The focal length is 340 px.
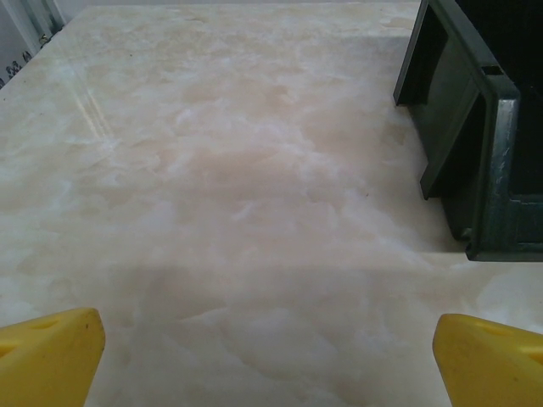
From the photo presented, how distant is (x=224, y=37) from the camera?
33.6 centimetres

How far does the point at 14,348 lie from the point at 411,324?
14.5 cm

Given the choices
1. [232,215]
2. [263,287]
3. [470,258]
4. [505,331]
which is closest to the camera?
[505,331]

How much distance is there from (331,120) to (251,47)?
0.14 m

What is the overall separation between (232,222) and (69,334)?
11.5 centimetres

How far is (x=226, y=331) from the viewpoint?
15.1 cm

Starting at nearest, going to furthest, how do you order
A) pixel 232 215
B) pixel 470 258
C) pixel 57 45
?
pixel 470 258, pixel 232 215, pixel 57 45

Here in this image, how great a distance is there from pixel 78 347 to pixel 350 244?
132mm

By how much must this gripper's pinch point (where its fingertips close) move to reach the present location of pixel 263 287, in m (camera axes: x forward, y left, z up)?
(0.070, 0.002, -0.005)

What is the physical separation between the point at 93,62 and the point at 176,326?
281 mm

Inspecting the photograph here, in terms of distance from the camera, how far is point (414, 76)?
0.22 metres

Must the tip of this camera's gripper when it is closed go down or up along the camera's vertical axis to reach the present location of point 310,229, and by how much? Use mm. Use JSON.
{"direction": "up", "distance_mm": 22}

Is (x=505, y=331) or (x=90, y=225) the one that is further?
(x=90, y=225)

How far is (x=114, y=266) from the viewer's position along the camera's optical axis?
0.17m

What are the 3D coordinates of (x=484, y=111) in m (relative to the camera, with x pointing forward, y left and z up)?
(0.140, -0.093, 0.040)

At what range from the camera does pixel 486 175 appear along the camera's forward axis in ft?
0.43

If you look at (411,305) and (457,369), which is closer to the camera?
(457,369)

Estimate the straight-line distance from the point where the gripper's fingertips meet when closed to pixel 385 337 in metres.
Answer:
0.08

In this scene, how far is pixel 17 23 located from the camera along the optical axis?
0.38 meters

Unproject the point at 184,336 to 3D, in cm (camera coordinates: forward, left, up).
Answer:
(15.0, 3.7, -5.9)

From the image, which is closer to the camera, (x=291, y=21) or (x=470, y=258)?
(x=470, y=258)

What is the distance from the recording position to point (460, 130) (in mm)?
150

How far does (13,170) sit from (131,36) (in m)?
0.20

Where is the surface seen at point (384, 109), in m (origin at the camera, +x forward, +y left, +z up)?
(0.250, -0.089, 0.073)

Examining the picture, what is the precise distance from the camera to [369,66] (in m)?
0.29

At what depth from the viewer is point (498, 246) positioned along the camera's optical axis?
13.6cm

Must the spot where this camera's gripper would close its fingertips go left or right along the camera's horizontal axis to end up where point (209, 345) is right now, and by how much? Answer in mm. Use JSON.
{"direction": "left", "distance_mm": 26}
